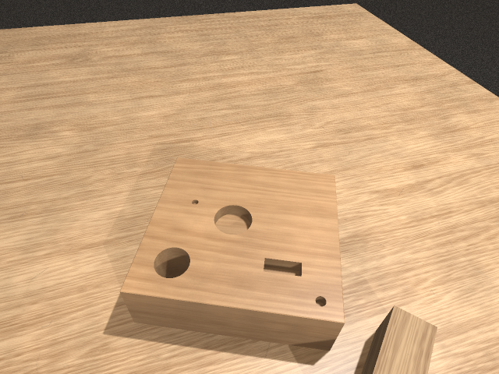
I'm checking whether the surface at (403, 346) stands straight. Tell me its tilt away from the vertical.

Approx. 90 degrees

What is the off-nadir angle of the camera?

Approx. 45 degrees

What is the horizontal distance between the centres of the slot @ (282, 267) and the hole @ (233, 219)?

Approx. 0.06 m

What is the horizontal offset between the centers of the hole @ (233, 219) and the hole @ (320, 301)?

Approx. 0.10 m

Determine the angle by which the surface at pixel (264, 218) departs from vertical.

Approx. 90 degrees

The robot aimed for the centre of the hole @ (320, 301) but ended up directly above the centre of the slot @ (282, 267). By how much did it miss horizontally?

Approx. 0.04 m

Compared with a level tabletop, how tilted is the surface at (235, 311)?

Approx. 89 degrees

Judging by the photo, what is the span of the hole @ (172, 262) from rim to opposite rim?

Approx. 0.03 m

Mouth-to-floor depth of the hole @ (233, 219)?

Approx. 0.01 m

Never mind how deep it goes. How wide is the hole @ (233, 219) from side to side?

Approx. 0.03 m

